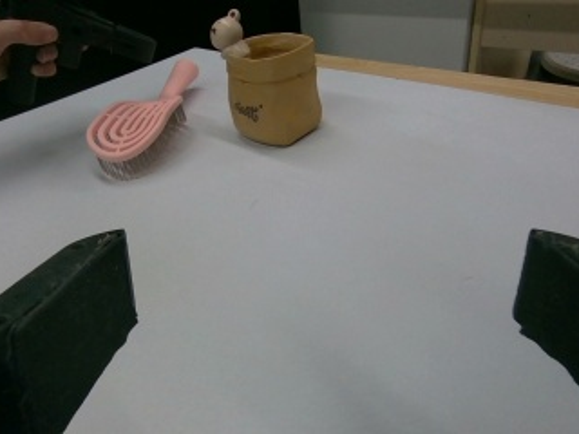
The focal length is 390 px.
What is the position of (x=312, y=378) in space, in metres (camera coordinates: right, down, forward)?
(0.010, 0.071, 0.173)

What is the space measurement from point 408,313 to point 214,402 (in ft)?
0.32

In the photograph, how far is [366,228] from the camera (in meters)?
0.25

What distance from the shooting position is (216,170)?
33.2cm

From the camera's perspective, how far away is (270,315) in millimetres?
203

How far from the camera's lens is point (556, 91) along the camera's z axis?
0.39 m

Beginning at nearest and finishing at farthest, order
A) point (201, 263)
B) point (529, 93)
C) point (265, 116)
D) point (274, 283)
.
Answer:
point (274, 283) → point (201, 263) → point (265, 116) → point (529, 93)

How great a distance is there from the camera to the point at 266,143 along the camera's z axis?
348mm

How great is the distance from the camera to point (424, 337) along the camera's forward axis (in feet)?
0.59

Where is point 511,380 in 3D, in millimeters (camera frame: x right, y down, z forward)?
(90, 66, 159)

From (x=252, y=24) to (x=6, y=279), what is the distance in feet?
4.72

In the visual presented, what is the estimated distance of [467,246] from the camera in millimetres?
220

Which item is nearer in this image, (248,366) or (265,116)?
(248,366)

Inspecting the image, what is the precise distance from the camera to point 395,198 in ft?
0.87

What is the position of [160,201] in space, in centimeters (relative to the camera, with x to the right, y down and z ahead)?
(-10.1, -1.2, 30.6)

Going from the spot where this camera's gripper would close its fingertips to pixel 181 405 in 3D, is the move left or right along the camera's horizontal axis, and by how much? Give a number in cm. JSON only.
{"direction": "left", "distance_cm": 5.5}

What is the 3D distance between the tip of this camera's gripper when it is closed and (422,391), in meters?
0.09

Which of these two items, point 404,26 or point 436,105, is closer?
point 436,105

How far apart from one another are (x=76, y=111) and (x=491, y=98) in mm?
489

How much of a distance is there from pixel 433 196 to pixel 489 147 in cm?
7.8

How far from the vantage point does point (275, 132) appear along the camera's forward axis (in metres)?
0.34

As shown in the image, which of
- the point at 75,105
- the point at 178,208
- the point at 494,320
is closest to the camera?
the point at 494,320

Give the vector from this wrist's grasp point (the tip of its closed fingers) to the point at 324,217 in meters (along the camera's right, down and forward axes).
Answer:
(0.015, -0.006, 0.147)

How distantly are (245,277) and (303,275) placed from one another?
34 millimetres

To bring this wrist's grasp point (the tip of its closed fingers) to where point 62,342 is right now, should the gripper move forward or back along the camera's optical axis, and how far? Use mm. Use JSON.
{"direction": "back", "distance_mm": 45}

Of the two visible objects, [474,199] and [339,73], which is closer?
[474,199]

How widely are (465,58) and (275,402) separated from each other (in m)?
1.50
